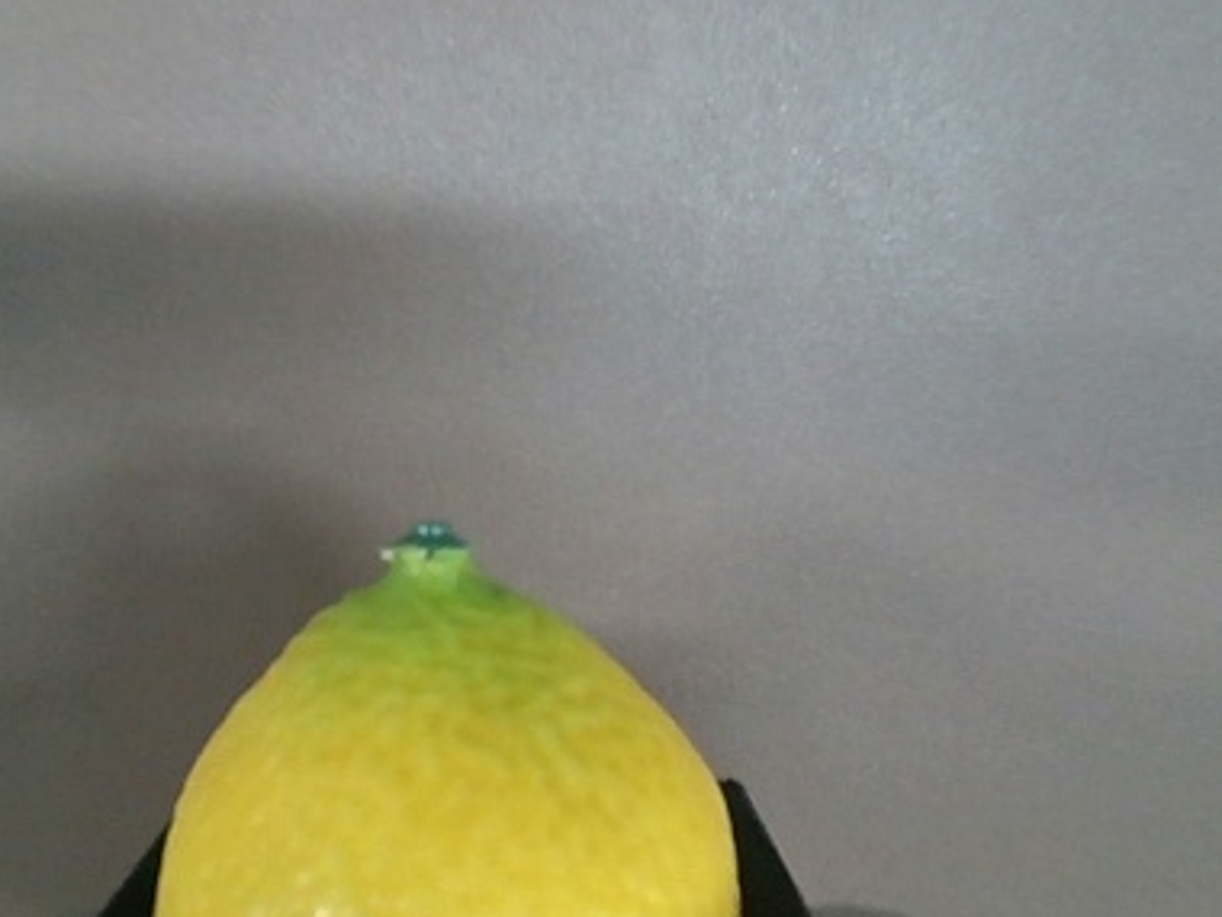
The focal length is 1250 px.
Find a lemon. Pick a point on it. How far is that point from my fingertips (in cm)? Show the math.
Where the fingertips would meet: pixel (472, 828), depth ≈ 16.4 cm
Lemon: pixel (451, 899), depth ≈ 10.2 cm
Forward = object depth − fingertip depth = 10.2 − 16.4 = -6.2 cm
Right of the fingertips ≈ 0.2 cm
Down from the fingertips ≈ -1.7 cm
Straight-line distance = √(forward² + right² + down²) = √((-6.2)² + 0.2² + (-1.7)²) = 6.4 cm
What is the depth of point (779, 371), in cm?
21.0
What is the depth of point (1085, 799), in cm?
22.5
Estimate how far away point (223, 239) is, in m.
0.200
